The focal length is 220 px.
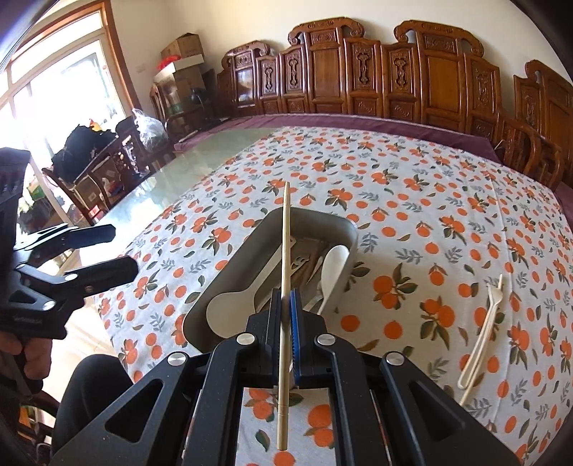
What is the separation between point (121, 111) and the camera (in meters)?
1.478

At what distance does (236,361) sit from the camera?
6.7 centimetres

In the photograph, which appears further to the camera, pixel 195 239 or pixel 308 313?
pixel 195 239

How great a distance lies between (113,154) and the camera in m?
0.860

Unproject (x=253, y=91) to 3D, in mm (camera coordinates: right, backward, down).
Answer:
(-253, -1426, -1173)

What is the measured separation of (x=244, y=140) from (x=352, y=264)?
25.84 inches

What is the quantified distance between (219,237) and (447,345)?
36.6 cm

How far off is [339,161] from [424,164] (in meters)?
0.205

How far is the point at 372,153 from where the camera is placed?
0.477 m

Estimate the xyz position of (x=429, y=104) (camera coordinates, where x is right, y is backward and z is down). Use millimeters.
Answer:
(767, -813, -732)

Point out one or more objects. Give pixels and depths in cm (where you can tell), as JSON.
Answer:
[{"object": "pale wooden chopstick", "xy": [285, 251], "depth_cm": 14.6}, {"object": "white plastic fork", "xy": [489, 323]}]

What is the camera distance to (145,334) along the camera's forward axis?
253 mm

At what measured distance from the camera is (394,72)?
83.0cm

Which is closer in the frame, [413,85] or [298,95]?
[413,85]

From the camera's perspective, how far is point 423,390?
0.159 ft

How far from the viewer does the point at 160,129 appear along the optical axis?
1485mm

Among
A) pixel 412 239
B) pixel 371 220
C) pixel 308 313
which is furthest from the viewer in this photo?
pixel 371 220

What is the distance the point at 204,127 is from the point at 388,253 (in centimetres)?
182.4
